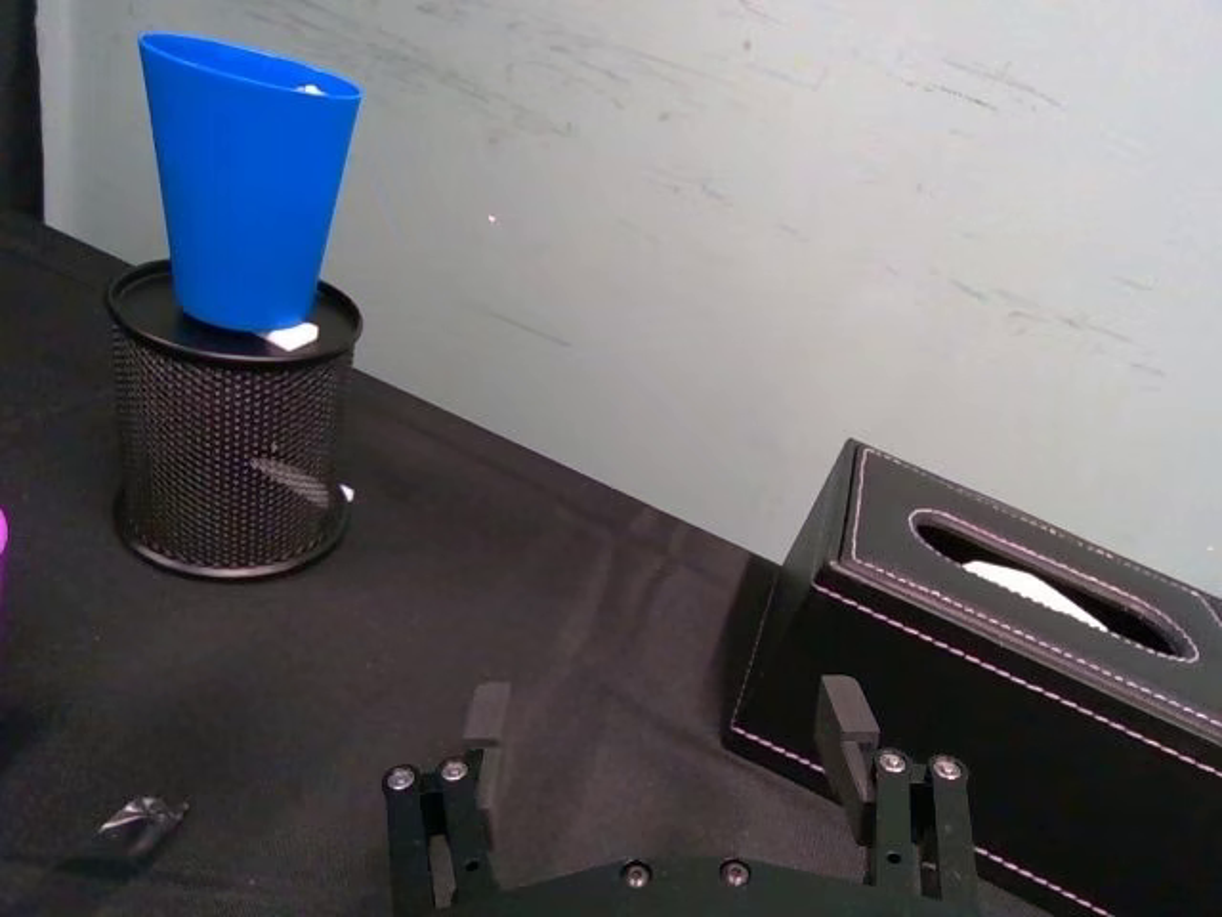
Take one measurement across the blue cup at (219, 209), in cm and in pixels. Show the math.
Actual size ≈ 9.4 cm
Edge pixels: (196, 319), (254, 50)
Size in pixels = √((254 - 196)² + (319 - 50)²) = 275 px
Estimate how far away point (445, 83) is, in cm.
68.2
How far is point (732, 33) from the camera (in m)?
0.60
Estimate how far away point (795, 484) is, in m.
0.73
